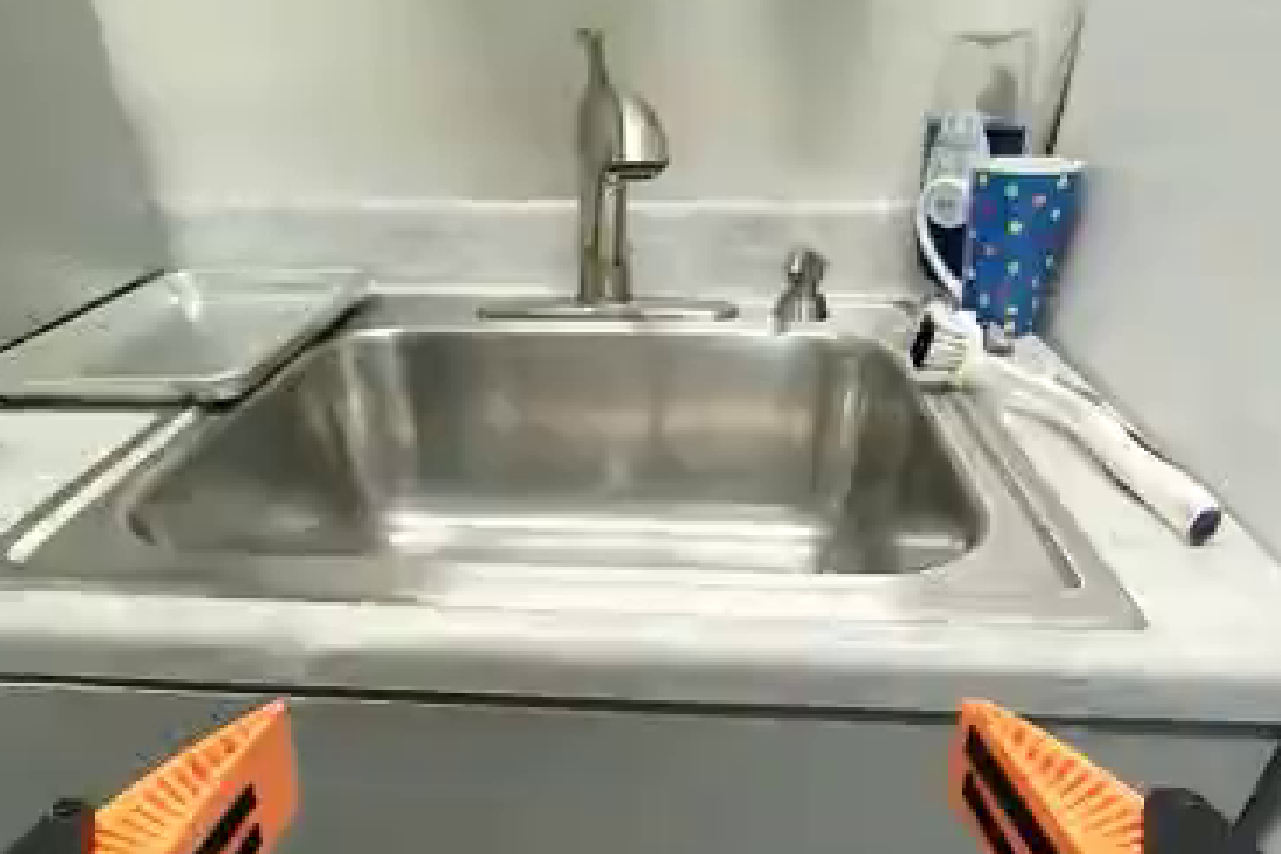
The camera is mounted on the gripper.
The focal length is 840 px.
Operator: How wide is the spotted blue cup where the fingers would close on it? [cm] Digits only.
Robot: 7.6
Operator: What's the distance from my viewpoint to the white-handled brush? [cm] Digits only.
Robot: 63.3
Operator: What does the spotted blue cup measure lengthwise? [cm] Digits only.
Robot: 14.4
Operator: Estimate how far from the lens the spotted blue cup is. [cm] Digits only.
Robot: 68.9
